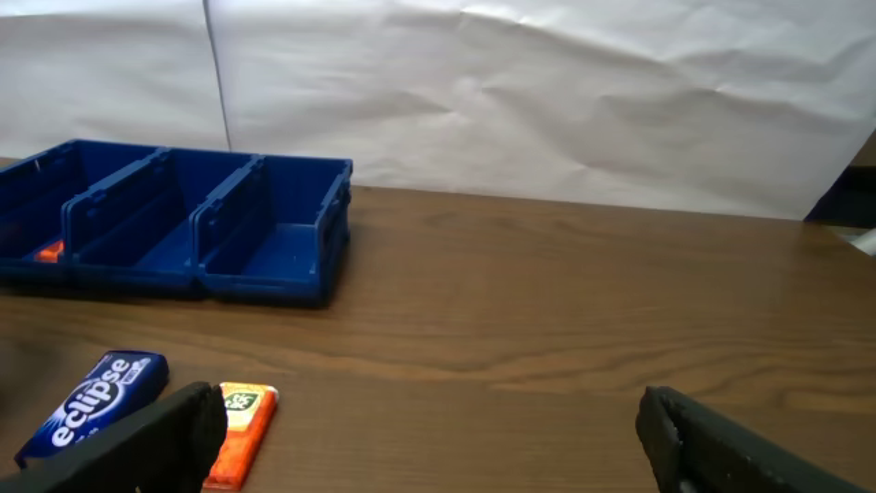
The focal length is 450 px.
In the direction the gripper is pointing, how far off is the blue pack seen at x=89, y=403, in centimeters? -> 10.7
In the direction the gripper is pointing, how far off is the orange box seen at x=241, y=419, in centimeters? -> 11.0
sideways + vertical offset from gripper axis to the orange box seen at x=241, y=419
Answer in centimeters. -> left by 11.7, down by 13.9
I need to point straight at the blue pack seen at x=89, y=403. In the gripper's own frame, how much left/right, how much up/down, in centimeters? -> left by 20.1, down by 12.5
